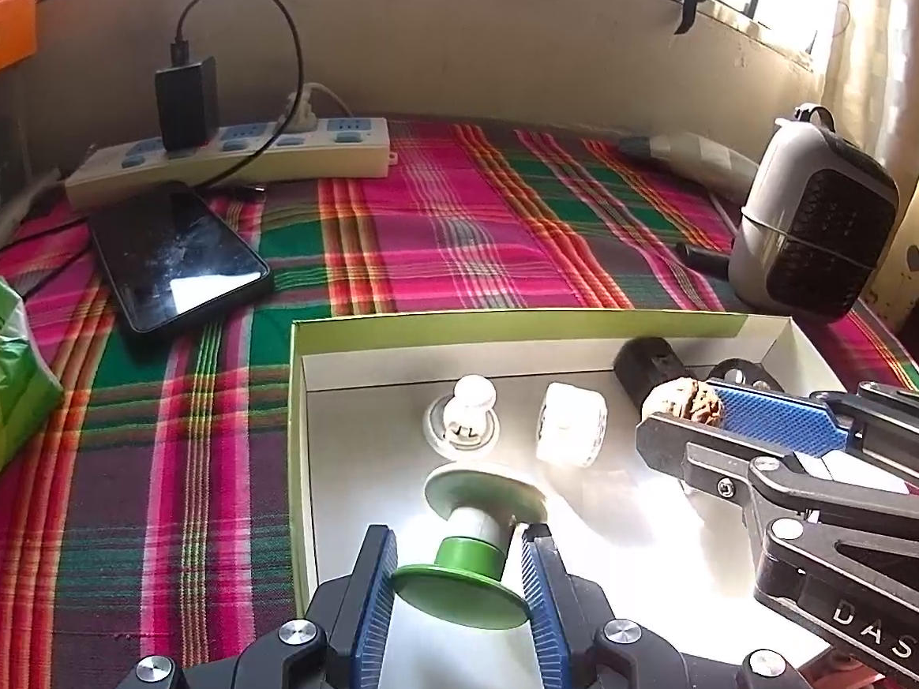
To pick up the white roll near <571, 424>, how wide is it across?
roughly 2.4 centimetres
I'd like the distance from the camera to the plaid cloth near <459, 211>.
roughly 29.4 centimetres
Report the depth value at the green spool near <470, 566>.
roughly 10.4 centimetres
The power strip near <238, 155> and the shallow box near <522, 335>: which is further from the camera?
the power strip
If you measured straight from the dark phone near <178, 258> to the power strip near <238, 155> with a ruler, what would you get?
roughly 11.4 centimetres
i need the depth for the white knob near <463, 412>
roughly 15.5 centimetres
